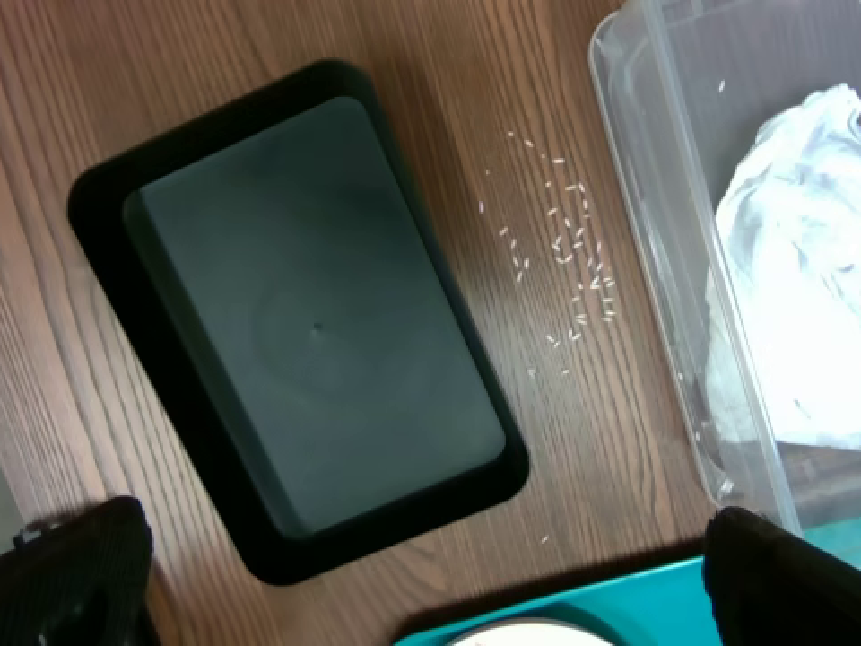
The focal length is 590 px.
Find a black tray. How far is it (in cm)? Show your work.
Pixel: (262, 252)
Edges: (205, 116), (388, 544)
Size in pixels = √((388 - 205)² + (544 - 116)²) = 465 px
True size ≈ 28.6 cm
Distance = focal length × true size / size in pixels = 590 × 28.6 / 465 = 36.3 cm
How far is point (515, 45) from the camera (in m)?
0.34
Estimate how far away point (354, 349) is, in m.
0.38
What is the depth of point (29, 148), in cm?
36.1
